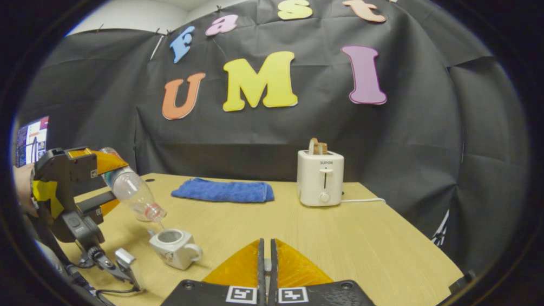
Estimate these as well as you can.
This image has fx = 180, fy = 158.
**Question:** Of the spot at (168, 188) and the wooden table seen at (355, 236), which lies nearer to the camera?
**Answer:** The wooden table seen at (355, 236).

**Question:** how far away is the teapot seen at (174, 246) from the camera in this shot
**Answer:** 19.3 centimetres.

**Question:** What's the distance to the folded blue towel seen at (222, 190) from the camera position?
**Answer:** 59.3 centimetres.

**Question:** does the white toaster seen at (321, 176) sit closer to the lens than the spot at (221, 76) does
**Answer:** Yes.

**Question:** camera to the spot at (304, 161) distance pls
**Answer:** 51.1 centimetres.

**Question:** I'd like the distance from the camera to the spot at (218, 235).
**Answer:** 32.4 centimetres.

